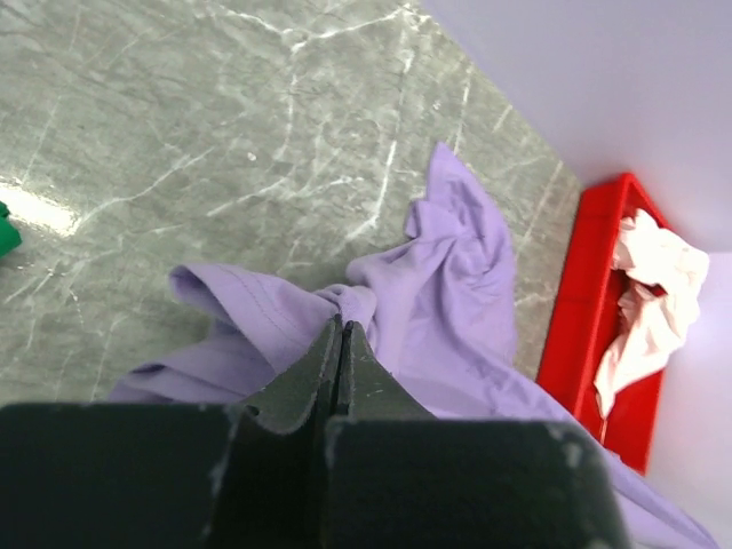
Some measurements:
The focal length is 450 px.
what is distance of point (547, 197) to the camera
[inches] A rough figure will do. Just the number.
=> 27
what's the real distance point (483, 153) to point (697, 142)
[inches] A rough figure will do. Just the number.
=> 11
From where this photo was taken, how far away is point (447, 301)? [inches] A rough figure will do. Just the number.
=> 20
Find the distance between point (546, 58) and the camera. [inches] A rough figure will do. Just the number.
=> 21
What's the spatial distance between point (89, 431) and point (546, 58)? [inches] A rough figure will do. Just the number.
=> 24
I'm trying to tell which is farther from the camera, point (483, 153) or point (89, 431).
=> point (483, 153)
